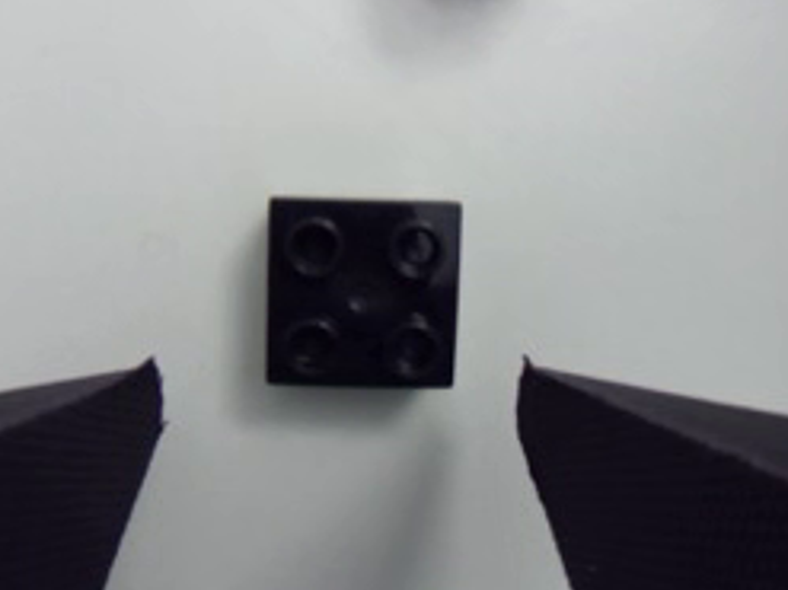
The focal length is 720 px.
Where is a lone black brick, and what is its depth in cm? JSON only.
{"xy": [365, 291], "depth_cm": 11.7}
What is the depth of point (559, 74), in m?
0.134
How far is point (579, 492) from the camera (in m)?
0.086
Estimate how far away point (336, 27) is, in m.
0.134
